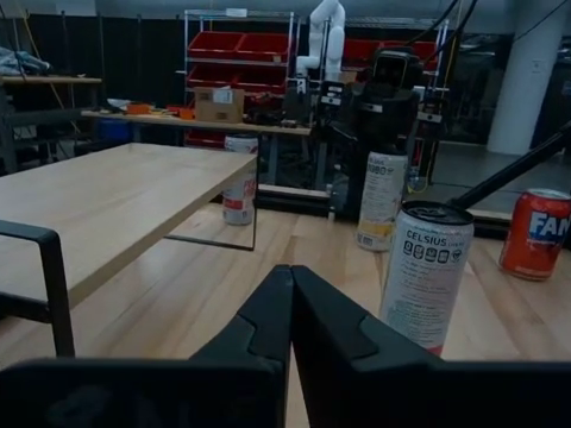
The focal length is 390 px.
pixel column 346, row 237 distance from viewpoint	0.671 m
pixel column 333, row 320 → pixel column 501, row 297 length	0.525 m
depth of pixel column 91, row 177	0.371 m
distance camera to pixel column 333, row 320	0.072 m
depth to pixel column 96, row 68	3.618 m
distance from pixel column 243, row 117 to pixel column 125, row 132	0.952 m
farther from lens, pixel column 243, row 117 or pixel column 501, row 297	pixel column 243, row 117
pixel column 125, row 132 camera distance	2.991 m
